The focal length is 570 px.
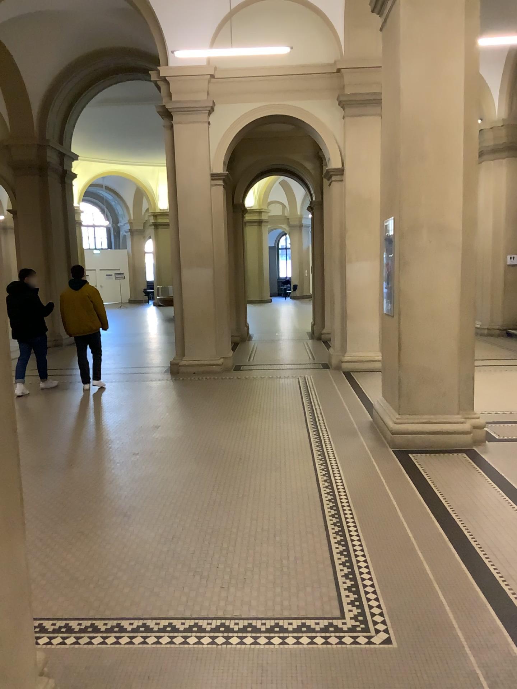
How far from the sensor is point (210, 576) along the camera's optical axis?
305 centimetres

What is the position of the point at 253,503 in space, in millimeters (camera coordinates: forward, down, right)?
(3979, 1158, -30)

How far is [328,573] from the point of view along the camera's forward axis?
3.05 metres

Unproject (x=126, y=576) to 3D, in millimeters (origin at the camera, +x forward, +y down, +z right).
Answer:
(3070, 1283, -702)

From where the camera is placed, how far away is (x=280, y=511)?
383 centimetres

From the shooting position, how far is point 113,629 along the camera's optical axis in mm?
2617

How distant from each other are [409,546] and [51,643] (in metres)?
1.96

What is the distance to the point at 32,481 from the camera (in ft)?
14.6

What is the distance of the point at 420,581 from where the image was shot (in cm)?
294

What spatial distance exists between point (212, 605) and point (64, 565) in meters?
0.95

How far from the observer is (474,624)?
258cm

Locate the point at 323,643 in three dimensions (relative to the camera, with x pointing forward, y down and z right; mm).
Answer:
(2492, 1335, 286)

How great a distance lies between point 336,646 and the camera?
247 cm

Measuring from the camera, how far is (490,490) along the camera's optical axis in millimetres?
4082
